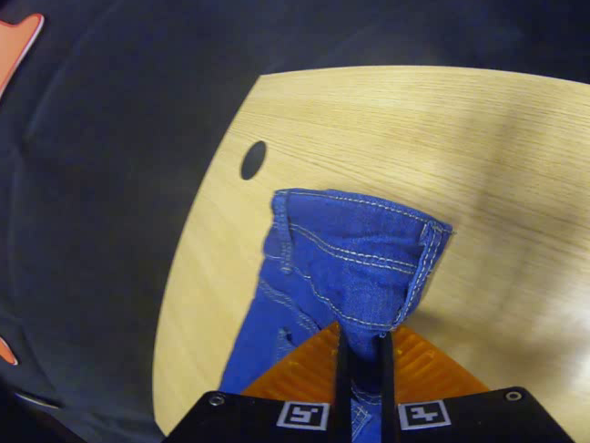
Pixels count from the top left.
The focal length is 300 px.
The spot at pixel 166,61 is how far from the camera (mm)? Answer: Roughly 356 mm from the viewpoint.
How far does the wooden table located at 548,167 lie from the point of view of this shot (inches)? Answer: I'd say 4.7 in.
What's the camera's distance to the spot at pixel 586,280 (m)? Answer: Somewhere near 0.089 m.
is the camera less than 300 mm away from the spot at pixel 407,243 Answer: Yep.
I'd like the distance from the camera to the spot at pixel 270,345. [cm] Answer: The camera is 23.4 cm from the spot at pixel 270,345.
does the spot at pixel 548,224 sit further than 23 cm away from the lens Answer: Nope.
